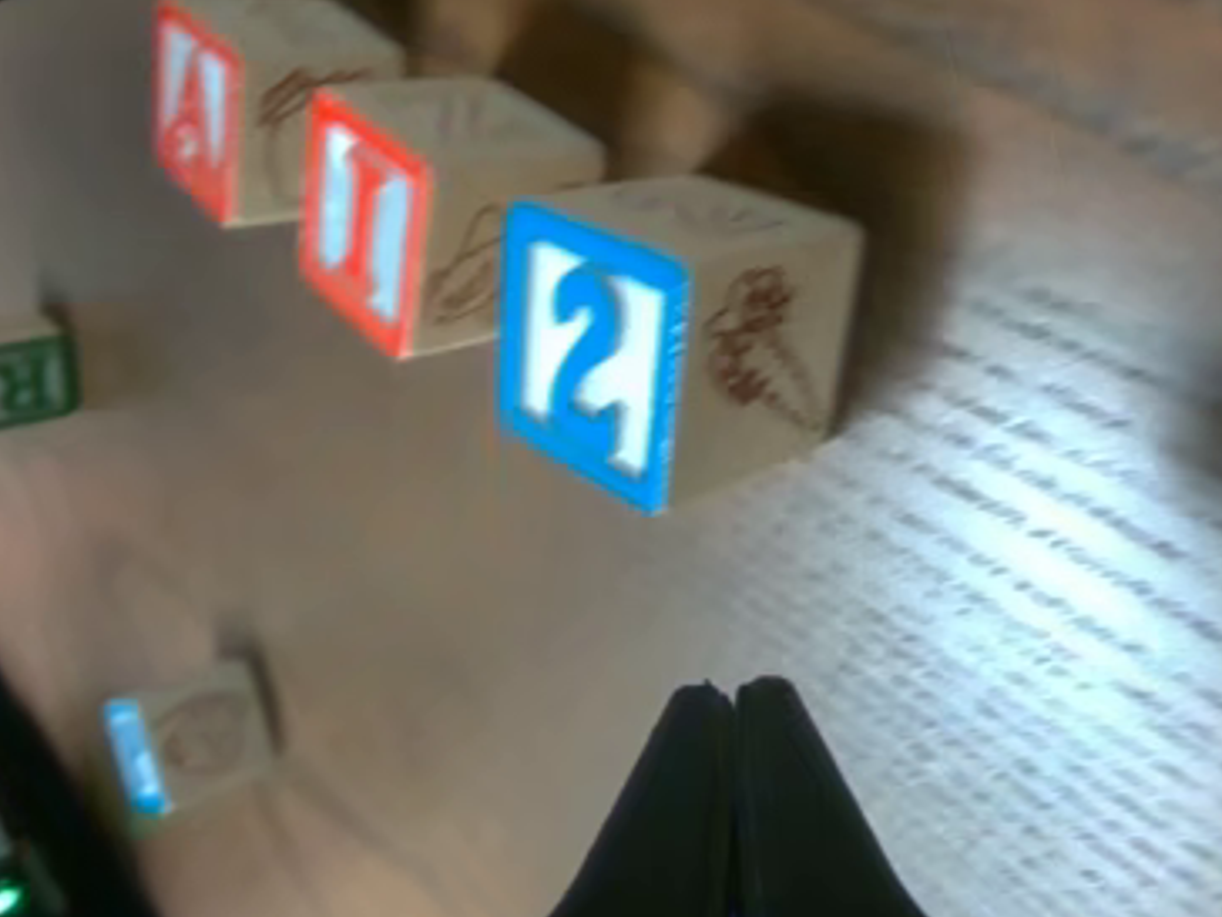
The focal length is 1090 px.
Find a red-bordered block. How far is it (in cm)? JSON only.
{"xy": [196, 62], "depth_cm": 17.5}
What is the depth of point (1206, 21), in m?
0.099
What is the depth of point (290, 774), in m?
0.296
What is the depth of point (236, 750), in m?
0.292
